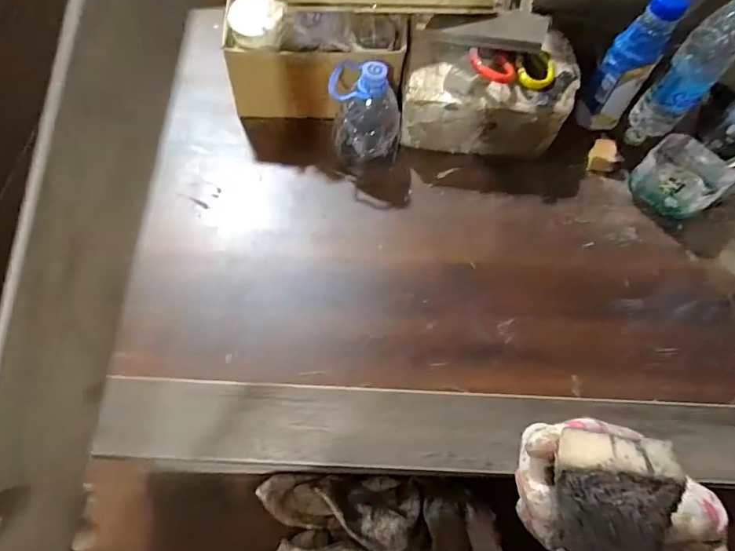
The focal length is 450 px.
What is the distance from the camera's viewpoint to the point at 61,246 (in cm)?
25.0

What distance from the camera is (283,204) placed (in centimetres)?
63.4

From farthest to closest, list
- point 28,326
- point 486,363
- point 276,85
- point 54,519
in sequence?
1. point 276,85
2. point 486,363
3. point 54,519
4. point 28,326

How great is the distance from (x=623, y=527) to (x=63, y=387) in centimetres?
30.8

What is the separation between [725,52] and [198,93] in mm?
733

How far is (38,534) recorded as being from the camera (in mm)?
267

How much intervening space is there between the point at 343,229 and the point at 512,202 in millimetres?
253

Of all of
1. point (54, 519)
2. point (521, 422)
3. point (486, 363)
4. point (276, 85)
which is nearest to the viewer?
point (54, 519)

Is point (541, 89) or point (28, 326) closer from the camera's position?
point (28, 326)

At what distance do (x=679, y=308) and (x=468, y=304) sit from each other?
284 mm

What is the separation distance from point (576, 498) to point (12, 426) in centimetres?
29.8

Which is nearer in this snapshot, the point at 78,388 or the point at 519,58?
the point at 78,388

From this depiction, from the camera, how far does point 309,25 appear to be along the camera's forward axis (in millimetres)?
573

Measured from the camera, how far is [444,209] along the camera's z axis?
642 millimetres

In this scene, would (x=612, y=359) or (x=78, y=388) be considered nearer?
(x=78, y=388)

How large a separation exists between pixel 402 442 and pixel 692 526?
0.195 metres

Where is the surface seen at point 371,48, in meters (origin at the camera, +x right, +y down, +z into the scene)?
(0.004, -0.300, 0.601)

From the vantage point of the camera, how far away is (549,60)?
0.624 meters

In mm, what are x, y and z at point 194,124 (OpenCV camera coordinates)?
(-261, -226, 664)

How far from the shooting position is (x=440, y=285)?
1.912 feet

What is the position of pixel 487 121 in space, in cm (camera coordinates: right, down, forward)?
(16.3, -21.3, 63.9)

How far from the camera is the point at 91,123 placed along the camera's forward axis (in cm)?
24.8

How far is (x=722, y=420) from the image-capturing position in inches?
14.96
